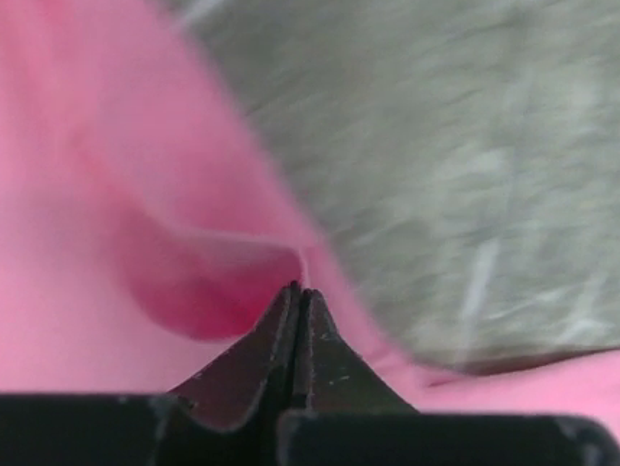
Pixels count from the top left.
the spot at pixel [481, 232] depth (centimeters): 20.2
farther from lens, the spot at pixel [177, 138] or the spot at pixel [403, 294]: spot at pixel [403, 294]
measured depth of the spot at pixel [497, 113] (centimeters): 18.7
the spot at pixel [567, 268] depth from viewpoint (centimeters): 22.4
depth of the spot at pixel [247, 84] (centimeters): 15.5
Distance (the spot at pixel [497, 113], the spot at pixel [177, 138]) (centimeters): 10.6
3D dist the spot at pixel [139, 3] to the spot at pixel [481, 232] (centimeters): 13.3
